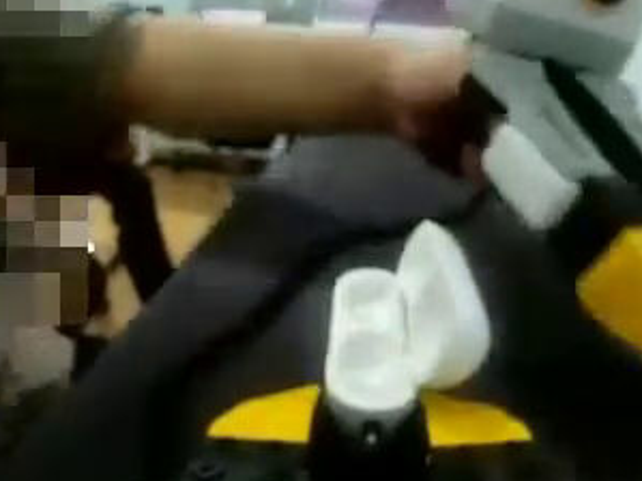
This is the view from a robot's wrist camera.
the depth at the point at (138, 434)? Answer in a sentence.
That's 10.8 centimetres.
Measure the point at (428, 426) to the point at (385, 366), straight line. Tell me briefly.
Just about 1.6 centimetres.
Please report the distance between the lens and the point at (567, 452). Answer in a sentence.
I'd say 10.4 centimetres.
